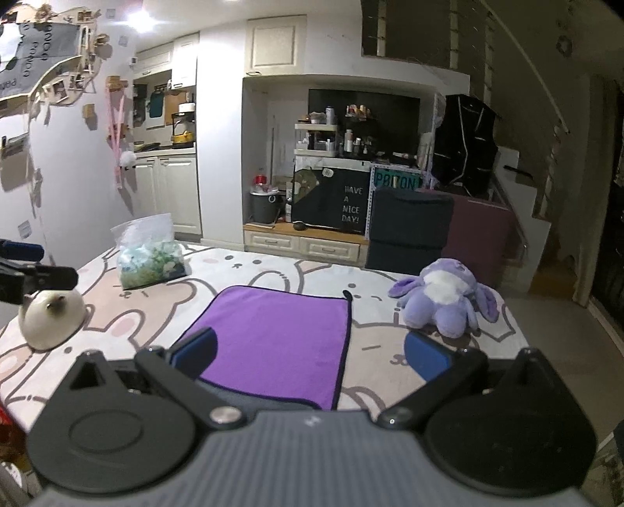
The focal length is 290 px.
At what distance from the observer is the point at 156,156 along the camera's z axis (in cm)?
234.7

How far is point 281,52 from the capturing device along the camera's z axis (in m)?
1.715

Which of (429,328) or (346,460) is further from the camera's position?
(429,328)

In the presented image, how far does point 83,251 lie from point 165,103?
7.931ft

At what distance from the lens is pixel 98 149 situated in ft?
3.054

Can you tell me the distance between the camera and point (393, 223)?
4.254 feet

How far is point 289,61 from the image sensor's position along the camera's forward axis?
1741 mm

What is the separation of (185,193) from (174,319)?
225.6cm

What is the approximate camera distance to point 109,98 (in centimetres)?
87.0

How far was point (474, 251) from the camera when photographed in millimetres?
1847

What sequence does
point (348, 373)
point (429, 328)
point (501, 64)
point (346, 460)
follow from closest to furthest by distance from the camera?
1. point (346, 460)
2. point (348, 373)
3. point (429, 328)
4. point (501, 64)

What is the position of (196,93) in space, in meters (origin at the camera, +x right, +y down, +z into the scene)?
(-0.977, -1.441, 2.002)

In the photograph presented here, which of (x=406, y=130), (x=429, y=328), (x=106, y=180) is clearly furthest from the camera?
(x=406, y=130)

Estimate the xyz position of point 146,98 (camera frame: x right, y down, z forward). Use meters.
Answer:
(-1.919, -1.932, 2.556)

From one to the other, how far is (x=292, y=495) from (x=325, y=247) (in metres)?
2.351

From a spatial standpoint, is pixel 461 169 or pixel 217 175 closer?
pixel 461 169

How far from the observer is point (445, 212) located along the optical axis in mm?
1244

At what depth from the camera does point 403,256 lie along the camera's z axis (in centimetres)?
137.0

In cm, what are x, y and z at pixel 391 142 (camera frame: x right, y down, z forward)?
(68.1, -104.2, 227.1)

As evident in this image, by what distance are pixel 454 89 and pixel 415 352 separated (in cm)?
215.7

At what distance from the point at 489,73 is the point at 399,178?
1.129 meters

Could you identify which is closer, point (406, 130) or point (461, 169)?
point (461, 169)

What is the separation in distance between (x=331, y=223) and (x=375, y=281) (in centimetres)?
170.1
